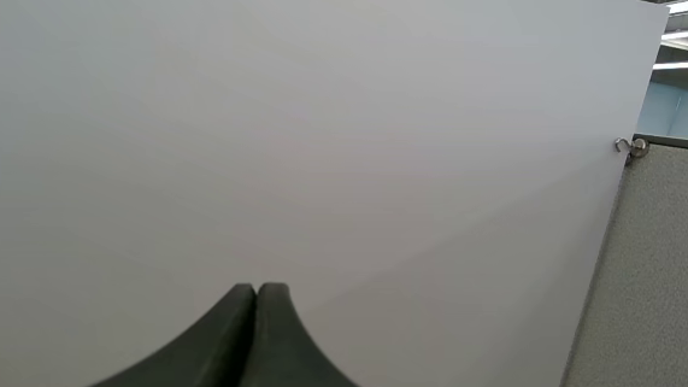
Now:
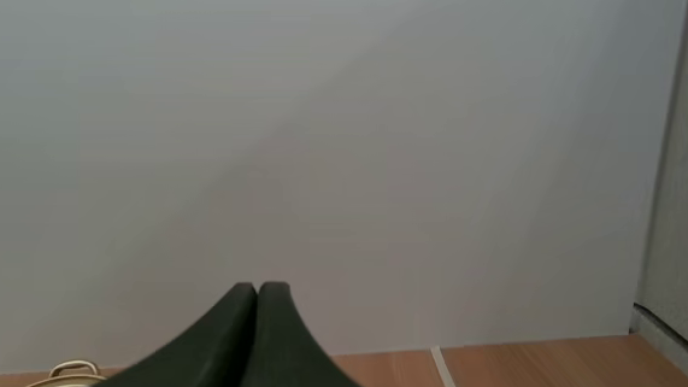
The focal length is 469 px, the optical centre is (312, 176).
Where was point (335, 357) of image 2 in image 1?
out of view
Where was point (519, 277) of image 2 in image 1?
out of view
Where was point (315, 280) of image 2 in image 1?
out of view
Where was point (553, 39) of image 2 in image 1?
[467, 330]
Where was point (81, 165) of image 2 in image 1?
[7, 361]
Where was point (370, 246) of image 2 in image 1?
out of view
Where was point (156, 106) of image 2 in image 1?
[97, 323]
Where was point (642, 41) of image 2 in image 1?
[541, 344]
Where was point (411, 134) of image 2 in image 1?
out of view
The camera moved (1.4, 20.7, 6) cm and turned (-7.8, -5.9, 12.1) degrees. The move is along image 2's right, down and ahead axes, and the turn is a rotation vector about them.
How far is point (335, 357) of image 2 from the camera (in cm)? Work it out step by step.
Match in image 1: out of view, so can't triangulate
Depth: about 60.3 cm
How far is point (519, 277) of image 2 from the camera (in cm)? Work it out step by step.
Match in image 1: out of view, so can't triangulate
Depth: about 58.0 cm
